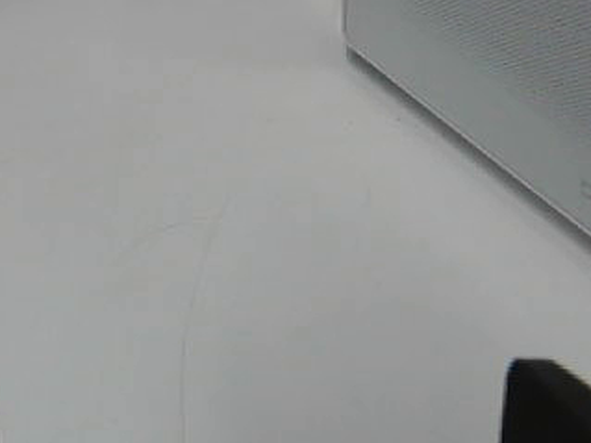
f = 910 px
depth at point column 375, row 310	42.6 centimeters
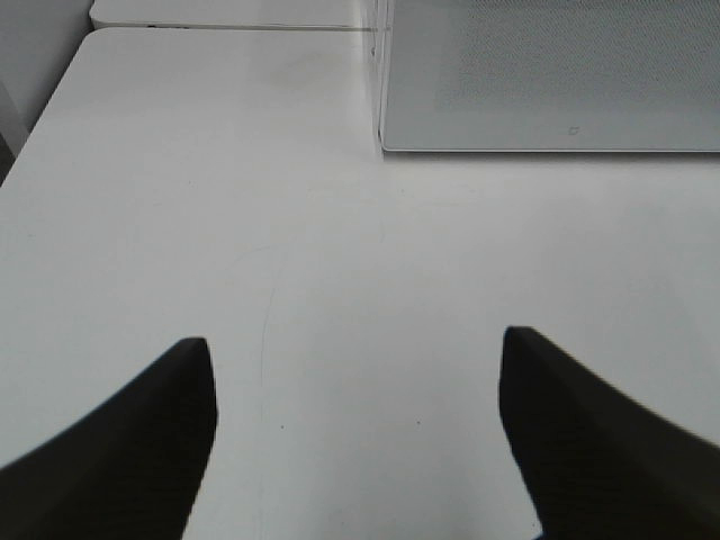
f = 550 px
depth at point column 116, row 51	64.9 centimeters
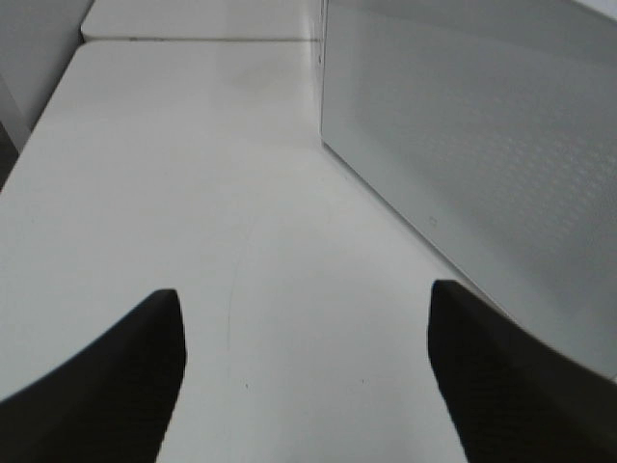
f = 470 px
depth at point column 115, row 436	8.1 centimeters
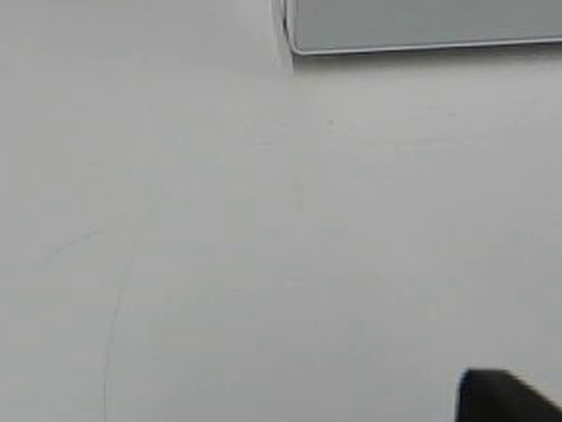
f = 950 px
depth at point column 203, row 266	44.7 centimeters
